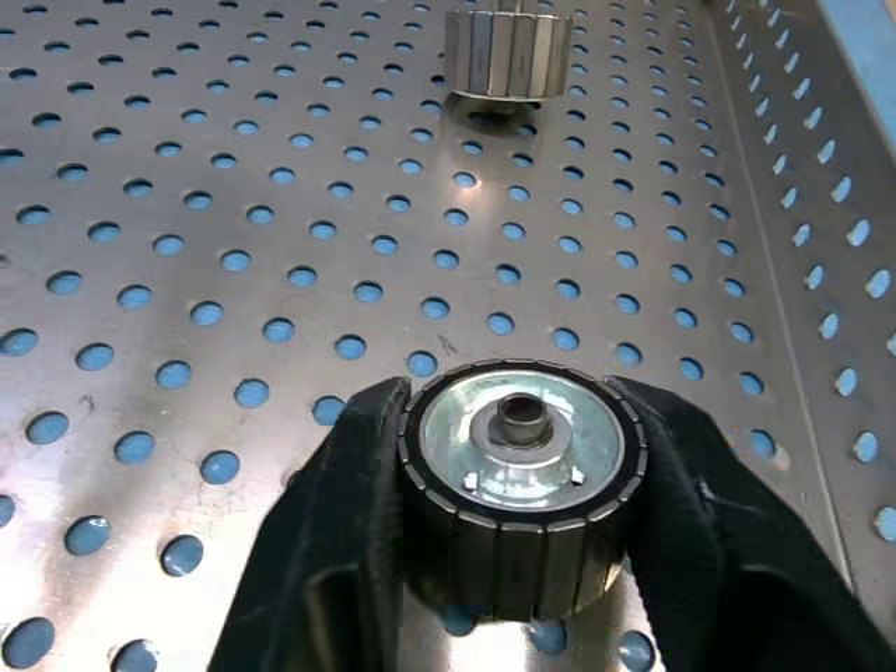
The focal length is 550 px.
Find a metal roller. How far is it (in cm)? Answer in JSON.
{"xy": [506, 48], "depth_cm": 16.4}
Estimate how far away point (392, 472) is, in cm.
7.6
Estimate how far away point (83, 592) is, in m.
0.092
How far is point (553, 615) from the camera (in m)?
0.088
